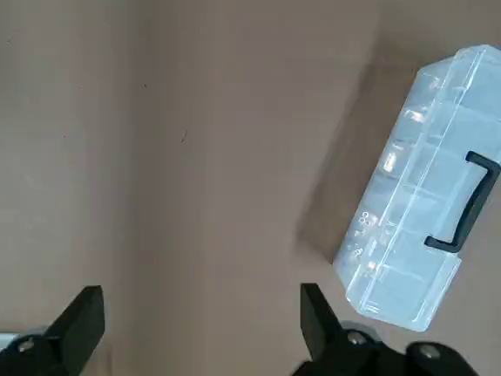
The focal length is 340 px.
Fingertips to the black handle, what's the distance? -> 0.425 m
